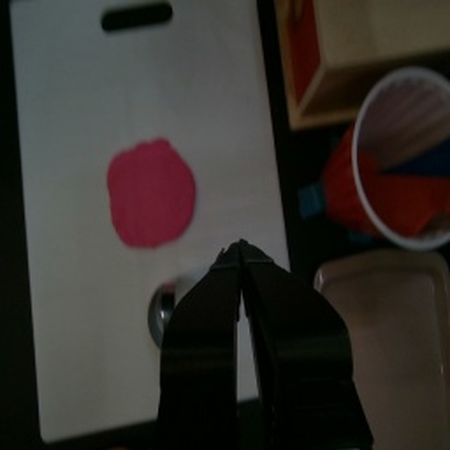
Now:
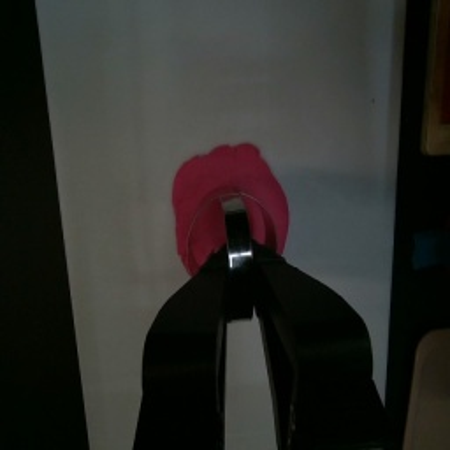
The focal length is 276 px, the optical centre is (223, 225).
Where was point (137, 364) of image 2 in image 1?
[88, 356]
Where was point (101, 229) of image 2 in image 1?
[60, 240]
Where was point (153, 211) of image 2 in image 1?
[101, 221]
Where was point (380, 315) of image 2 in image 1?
hidden
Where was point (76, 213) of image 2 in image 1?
[42, 230]
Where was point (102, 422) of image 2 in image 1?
[55, 420]
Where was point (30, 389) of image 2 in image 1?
out of view
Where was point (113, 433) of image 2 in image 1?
[64, 431]
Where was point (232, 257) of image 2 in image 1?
moved
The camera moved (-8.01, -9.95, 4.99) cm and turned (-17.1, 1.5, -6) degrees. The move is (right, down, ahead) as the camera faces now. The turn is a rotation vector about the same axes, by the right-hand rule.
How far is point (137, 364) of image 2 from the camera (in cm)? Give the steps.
Match in image 1: (88, 356)
Lens distortion: small, but non-square pixels can throw off triangulation
Depth ≈ 26.1 cm
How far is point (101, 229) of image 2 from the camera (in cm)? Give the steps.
Match in image 1: (60, 240)
Lens distortion: small
Without the rotation = (60, 240) rotated by (17.1, -1.5, 6) degrees = (47, 137)
Shift in y = 137 - 229 = -92 px
Pixels from centre = 137 - 225 = -88 px
Depth = (focal length * move down - pixels from centre * move ahead) / shift = (276 * (-9.95) - (-88) * 4.99) / (-92) = (-2746.2 - (-439.12)) / (-92) = -2307.08 / (-92) = 25.1 cm
